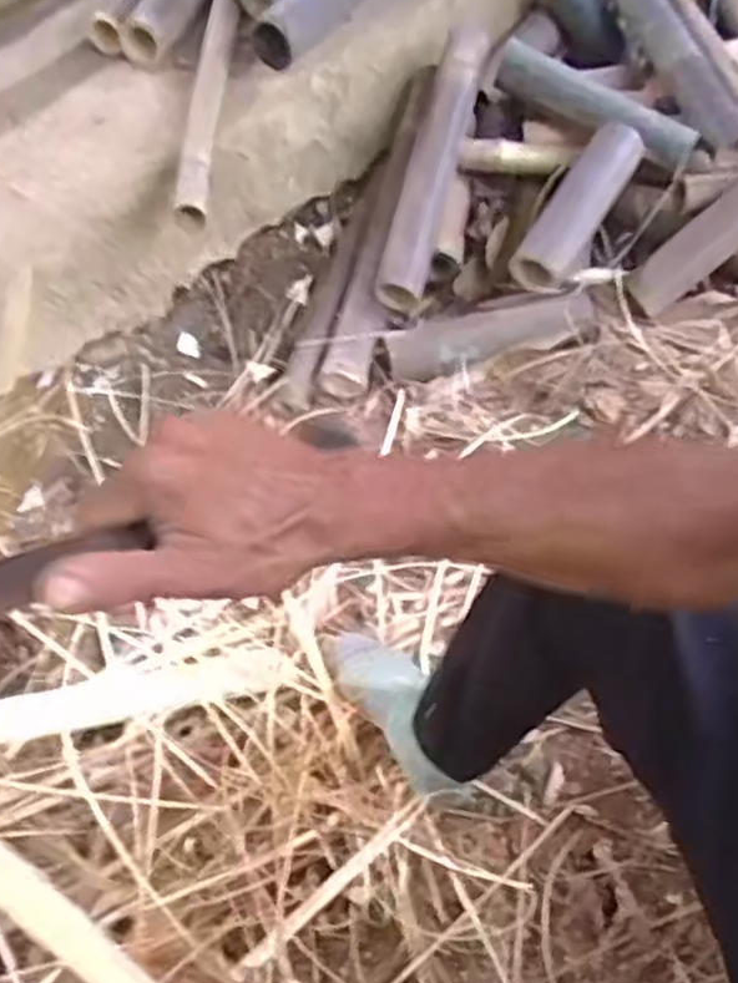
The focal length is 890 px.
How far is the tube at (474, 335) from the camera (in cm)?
137.8
